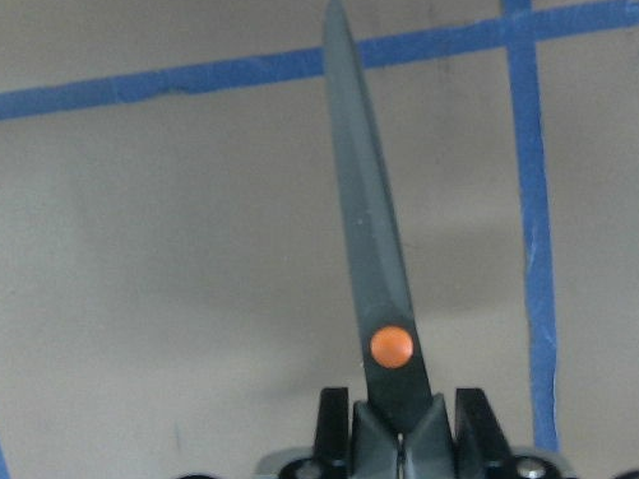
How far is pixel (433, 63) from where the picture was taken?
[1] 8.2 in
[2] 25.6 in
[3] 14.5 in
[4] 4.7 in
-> [1] 8.2 in
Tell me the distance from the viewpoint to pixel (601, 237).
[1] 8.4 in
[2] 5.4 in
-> [1] 8.4 in
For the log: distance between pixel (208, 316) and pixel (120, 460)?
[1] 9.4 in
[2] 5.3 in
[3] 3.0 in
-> [3] 3.0 in
